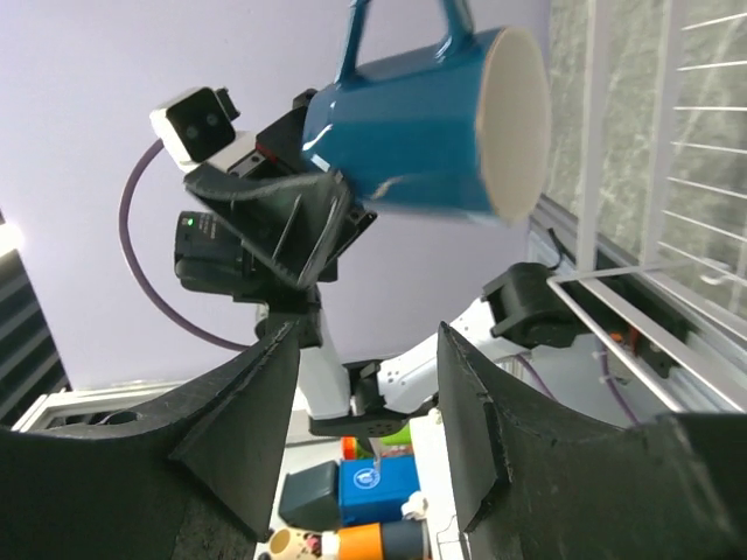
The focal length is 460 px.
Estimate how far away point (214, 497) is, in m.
0.077
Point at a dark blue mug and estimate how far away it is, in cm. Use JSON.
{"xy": [437, 128], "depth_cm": 17.7}
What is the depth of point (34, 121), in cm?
66.0
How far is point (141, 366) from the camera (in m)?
0.851
